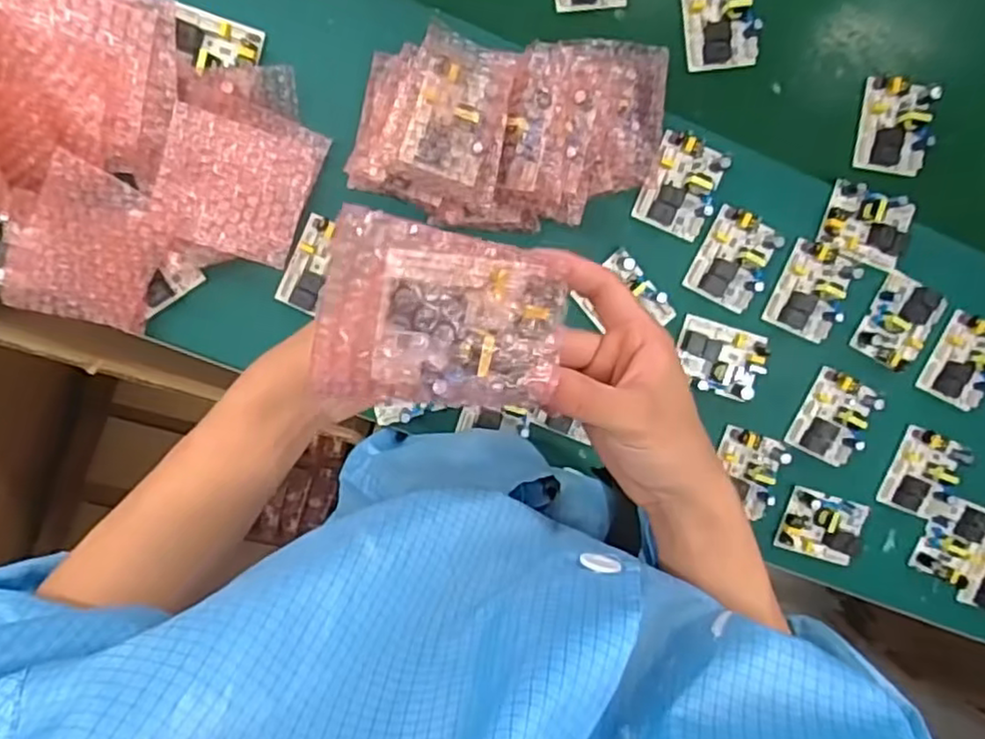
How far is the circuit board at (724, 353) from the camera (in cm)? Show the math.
Edges: (677, 345), (767, 373)
True size ≈ 8.6 cm
Size in pixels = √((767 - 677)² + (373 - 345)²) = 94 px
Focal length ≈ 690 px
Distance from the camera = focal length · true size / size in pixels = 690 · 8.6 / 94 = 63.1 cm
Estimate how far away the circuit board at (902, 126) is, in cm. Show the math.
Edges: (903, 77), (886, 173)
True size ≈ 9.0 cm
Size in pixels = √((903 - 886)² + (173 - 77)²) = 97 px
Distance from the camera = focal length · true size / size in pixels = 690 · 9.0 / 97 = 64.0 cm
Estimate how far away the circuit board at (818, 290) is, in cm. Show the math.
Edges: (829, 244), (789, 332)
True size ≈ 8.9 cm
Size in pixels = √((829 - 789)² + (332 - 244)²) = 97 px
Distance from the camera = focal length · true size / size in pixels = 690 · 8.9 / 97 = 63.3 cm
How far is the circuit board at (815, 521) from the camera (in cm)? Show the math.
Edges: (782, 515), (861, 538)
True size ≈ 8.0 cm
Size in pixels = √((861 - 782)² + (538 - 515)²) = 82 px
Distance from the camera = focal length · true size / size in pixels = 690 · 8.0 / 82 = 67.3 cm
